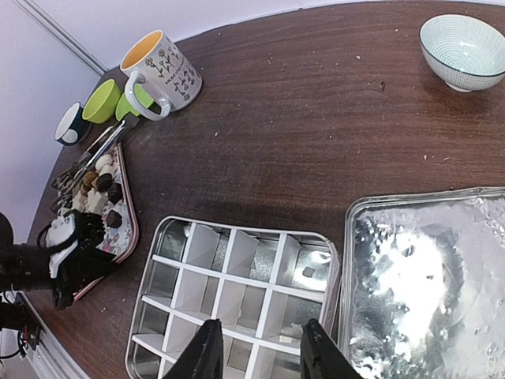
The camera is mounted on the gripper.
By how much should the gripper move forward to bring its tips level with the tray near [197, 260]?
That'd be 0.142 m.
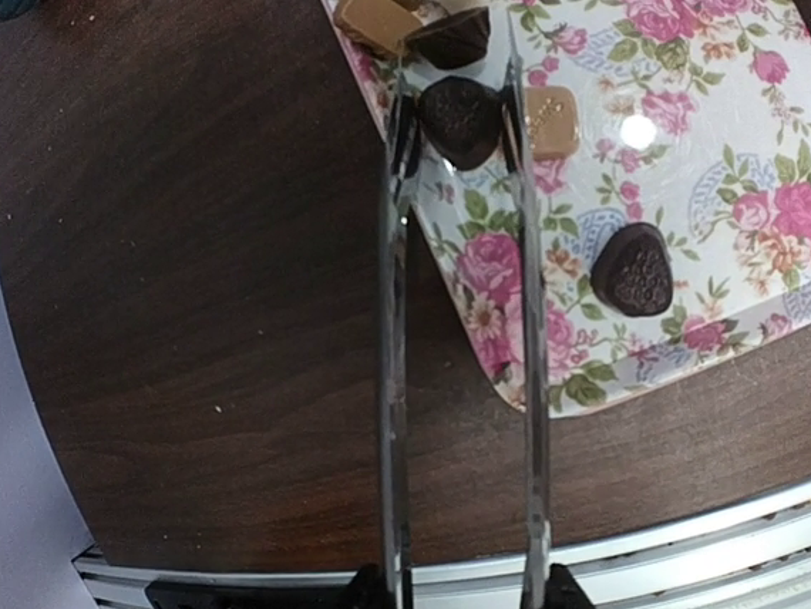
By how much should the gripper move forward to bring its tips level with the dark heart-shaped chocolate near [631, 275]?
That'd be 0.084 m.
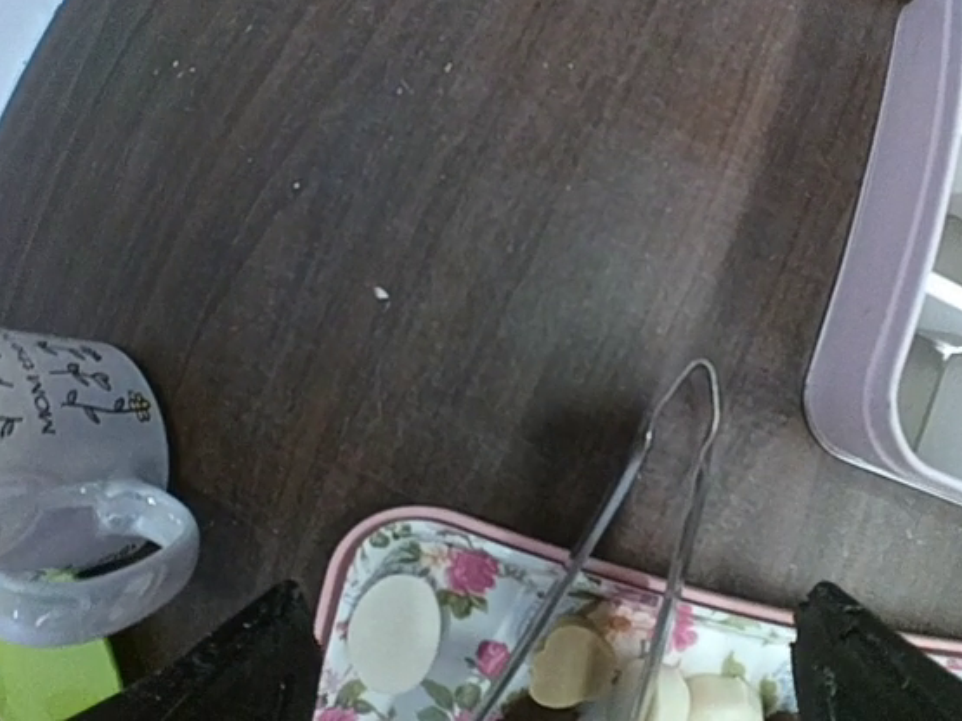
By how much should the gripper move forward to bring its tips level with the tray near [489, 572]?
That'd be 0.056 m.
